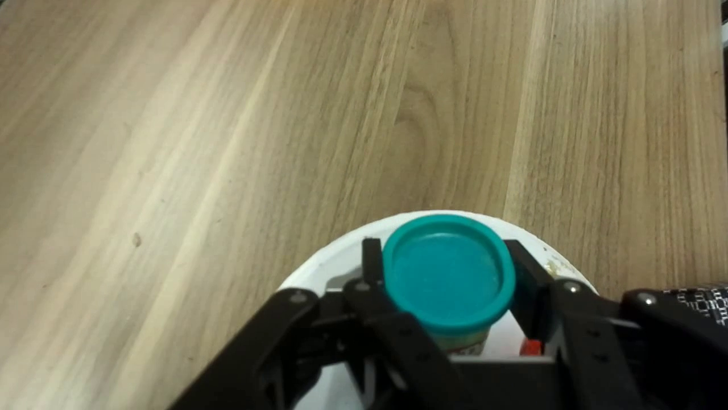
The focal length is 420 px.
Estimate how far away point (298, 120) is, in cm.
22.8
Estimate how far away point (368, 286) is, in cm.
12.5
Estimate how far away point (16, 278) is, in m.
0.18
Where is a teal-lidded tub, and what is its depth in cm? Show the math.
Location: (449, 279)
Edges: (400, 226), (498, 319)
Size in the image = √((498 - 400)² + (319 - 226)²) = 135 px
Actual size ≈ 4.7 cm
Depth = focal length · actual size / size in the image = 420 · 4.7 / 135 = 14.6 cm
